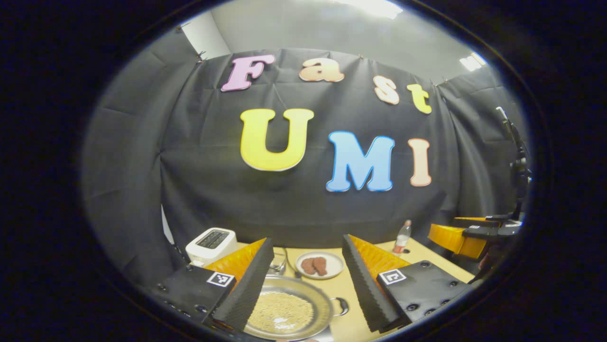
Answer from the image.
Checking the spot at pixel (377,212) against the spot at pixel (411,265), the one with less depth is the spot at pixel (411,265).
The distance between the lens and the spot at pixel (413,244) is 64 cm.
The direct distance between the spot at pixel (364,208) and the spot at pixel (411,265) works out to 74 cm.
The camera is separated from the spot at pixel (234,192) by 70 cm.
